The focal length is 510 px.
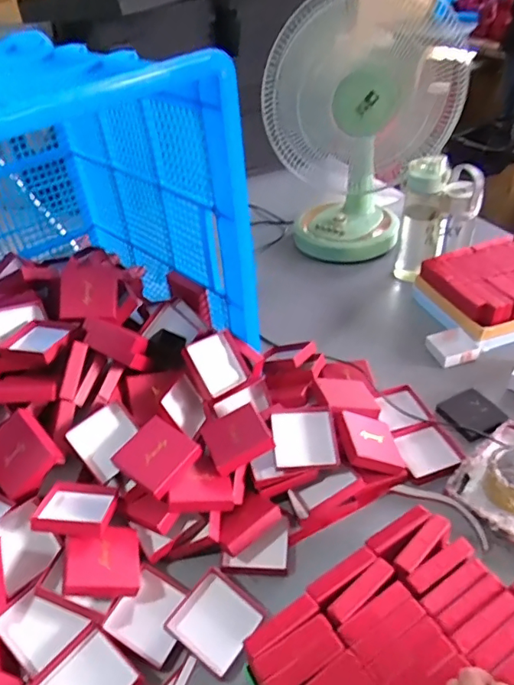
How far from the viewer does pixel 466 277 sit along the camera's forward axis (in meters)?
1.053

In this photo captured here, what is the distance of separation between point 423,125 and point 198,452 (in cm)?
89.2

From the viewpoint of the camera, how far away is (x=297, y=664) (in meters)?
0.515

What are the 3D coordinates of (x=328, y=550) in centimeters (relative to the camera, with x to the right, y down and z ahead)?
(10.2, 30.0, 72.5)

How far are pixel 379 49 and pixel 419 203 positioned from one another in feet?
1.403

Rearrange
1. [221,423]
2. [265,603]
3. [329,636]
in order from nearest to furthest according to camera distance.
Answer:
[329,636]
[265,603]
[221,423]

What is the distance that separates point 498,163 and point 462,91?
62.69 inches

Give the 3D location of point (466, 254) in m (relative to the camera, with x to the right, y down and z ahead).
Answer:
(0.453, -0.190, 1.133)

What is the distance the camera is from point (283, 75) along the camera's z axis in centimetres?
119.0

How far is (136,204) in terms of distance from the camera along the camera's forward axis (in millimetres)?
947

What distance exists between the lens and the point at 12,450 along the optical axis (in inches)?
27.70

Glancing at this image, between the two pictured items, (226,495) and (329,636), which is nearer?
(329,636)

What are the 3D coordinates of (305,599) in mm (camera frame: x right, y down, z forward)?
(55, 293, 571)

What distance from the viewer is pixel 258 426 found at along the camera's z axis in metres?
0.763

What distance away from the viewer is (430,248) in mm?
1189

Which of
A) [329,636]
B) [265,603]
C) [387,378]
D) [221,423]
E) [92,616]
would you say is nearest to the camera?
[329,636]

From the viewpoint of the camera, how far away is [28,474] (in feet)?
2.273

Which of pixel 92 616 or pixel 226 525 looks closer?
pixel 92 616

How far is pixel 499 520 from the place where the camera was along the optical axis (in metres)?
0.723

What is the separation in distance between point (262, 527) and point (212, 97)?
56.0 centimetres

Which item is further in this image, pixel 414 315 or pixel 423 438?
pixel 414 315

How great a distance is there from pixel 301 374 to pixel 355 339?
10.09 inches

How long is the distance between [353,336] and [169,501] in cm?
60.8
